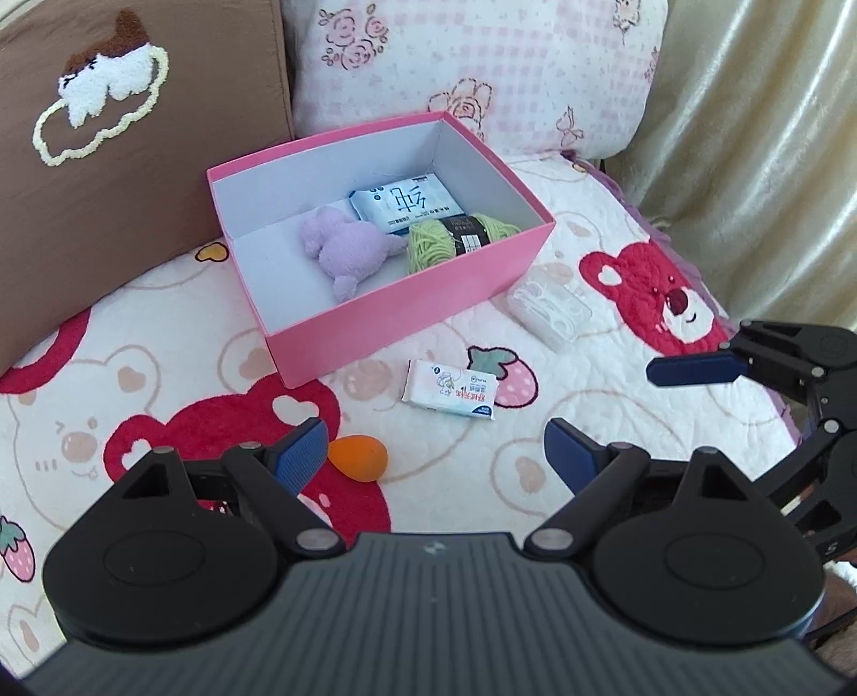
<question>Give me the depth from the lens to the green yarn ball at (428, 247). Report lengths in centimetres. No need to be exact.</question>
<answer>37 cm</answer>
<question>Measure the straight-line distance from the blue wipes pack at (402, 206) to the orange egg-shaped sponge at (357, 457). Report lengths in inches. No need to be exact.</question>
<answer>12 in</answer>
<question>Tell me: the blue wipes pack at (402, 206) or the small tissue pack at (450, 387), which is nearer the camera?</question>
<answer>the small tissue pack</answer>
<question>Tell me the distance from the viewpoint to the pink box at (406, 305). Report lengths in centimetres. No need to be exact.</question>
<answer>34 cm</answer>
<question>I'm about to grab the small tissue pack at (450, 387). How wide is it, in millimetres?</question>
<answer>44 mm</answer>
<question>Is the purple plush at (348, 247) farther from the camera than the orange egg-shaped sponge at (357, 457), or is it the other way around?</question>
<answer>the purple plush</answer>
